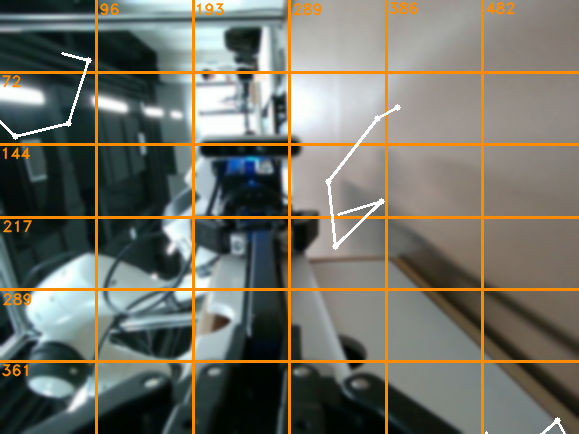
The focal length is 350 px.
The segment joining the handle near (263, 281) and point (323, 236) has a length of 25.9 in.
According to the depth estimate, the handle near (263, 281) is 7.0 in from the camera.
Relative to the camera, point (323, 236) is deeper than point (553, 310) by 24.9 in.
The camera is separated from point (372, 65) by 17.4 in.
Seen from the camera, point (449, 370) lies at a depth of 8.9 in.
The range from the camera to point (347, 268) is 14.9 in.
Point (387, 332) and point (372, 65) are 13.1 in apart.
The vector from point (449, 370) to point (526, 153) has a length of 5.7 in.
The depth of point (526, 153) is 8.1 in.
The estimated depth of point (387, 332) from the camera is 10.6 in.
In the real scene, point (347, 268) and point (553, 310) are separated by 8.0 in, point to point.
